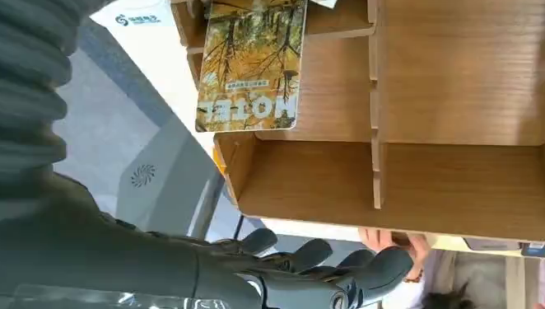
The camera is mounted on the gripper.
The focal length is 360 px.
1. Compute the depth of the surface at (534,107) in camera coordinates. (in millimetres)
190 millimetres
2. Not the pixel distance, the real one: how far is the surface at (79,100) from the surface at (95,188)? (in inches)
52.5 inches
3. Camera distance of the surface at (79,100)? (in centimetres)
197.9 centimetres
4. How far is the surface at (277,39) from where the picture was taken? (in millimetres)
171 millimetres
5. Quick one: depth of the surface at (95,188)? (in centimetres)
309.4 centimetres
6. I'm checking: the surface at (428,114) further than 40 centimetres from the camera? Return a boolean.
false
